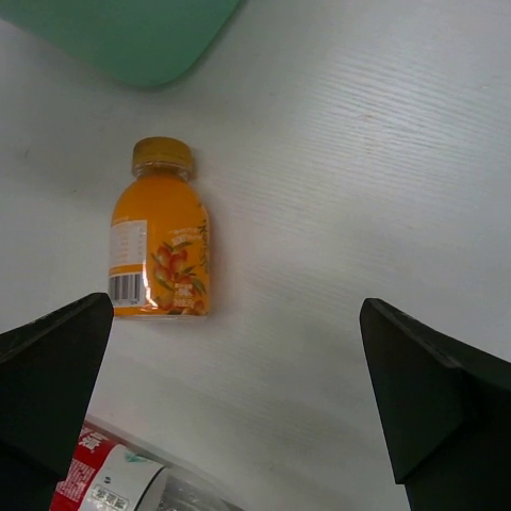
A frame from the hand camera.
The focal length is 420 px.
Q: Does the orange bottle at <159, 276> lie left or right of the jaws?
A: I'd say left.
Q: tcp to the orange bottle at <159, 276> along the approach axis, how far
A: Something like 6.2 centimetres.
